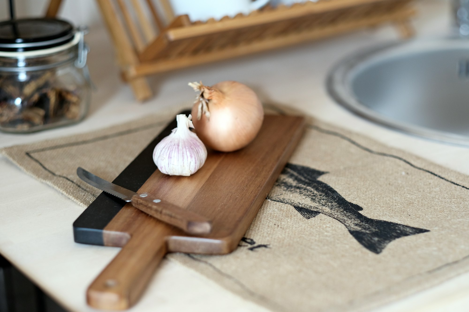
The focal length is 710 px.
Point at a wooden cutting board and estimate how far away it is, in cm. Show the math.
Position in the image: (197, 194)
Opposite edges: (88, 288), (304, 127)
Span in pixels = √((304 − 88)² + (288 − 127)²) = 269 px
Real span ≈ 29.6 cm
Depth = focal length × real span / span in pixels = 710 × 29.6 / 269 = 78.1 cm
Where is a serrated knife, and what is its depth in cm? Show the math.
Position in the image: (151, 205)
Opposite edges: (76, 172), (210, 230)
Span in pixels = √((210 − 76)² + (230 − 172)²) = 146 px
Real span ≈ 15.6 cm
Depth = focal length × real span / span in pixels = 710 × 15.6 / 146 = 75.9 cm
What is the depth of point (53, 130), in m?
1.042
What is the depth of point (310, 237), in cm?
76.5
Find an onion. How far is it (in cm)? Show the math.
Position in the image: (226, 115)
Opposite edges: (194, 83), (251, 141)
Span in pixels = √((251 − 194)² + (141 − 83)²) = 81 px
Real span ≈ 9.9 cm
Depth = focal length × real span / span in pixels = 710 × 9.9 / 81 = 86.8 cm
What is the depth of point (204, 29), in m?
0.987
